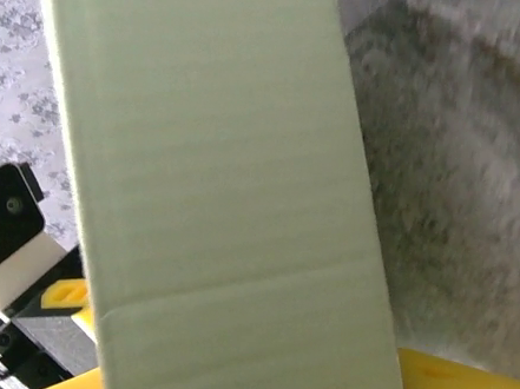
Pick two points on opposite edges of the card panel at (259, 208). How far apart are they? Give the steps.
Real span ≈ 3.9 cm
Edges: (81, 238), (369, 191)
Apparent span = √((369 - 81)² + (238 - 191)²) = 292 px
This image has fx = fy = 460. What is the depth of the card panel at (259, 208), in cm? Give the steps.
Depth = focal length · real span / apparent span = 460 · 3.9 / 292 = 6.1 cm
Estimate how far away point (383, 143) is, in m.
0.100
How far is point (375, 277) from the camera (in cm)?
6.5
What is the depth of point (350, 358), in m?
0.064
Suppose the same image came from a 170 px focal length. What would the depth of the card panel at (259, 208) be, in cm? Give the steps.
Depth = focal length · real span / apparent span = 170 · 3.9 / 292 = 2.3 cm
